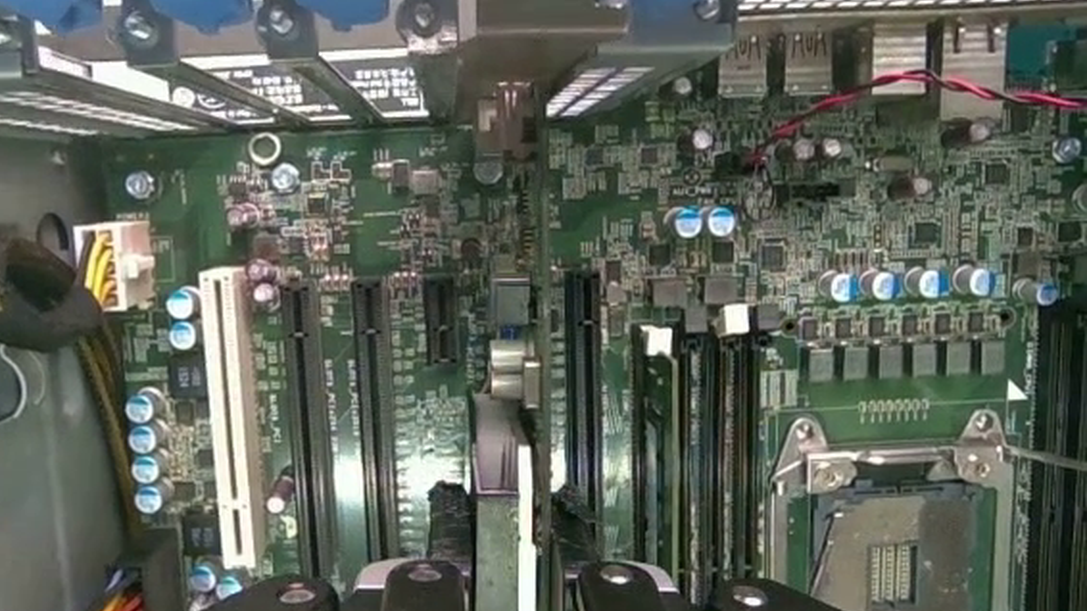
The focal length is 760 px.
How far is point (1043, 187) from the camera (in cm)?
22.3
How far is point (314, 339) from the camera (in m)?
0.221
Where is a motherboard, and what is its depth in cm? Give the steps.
Pixel: (765, 362)
Endpoints: (129, 426), (1038, 349)
Apparent size = sqrt((1038 - 129)^2 + (426 - 349)^2) = 912 px
Real size ≈ 27.4 cm
Distance = focal length * real size / apparent size = 760 * 27.4 / 912 = 22.8 cm
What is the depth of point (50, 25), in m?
0.100
